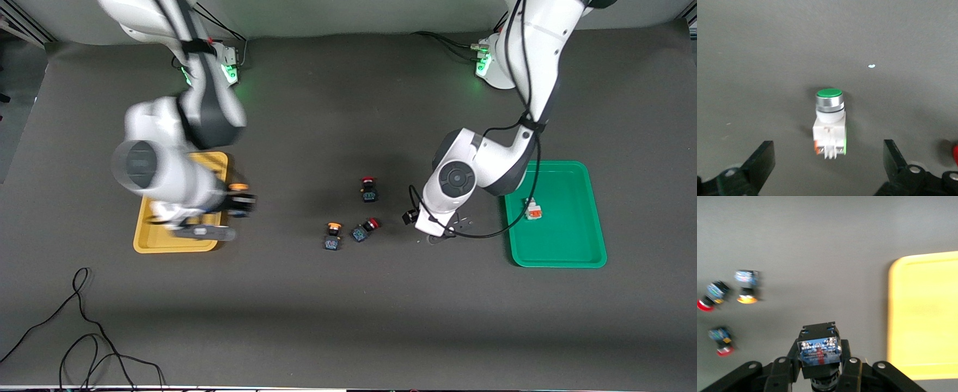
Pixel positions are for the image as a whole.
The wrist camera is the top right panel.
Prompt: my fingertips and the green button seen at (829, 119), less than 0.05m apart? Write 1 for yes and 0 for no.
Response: 1

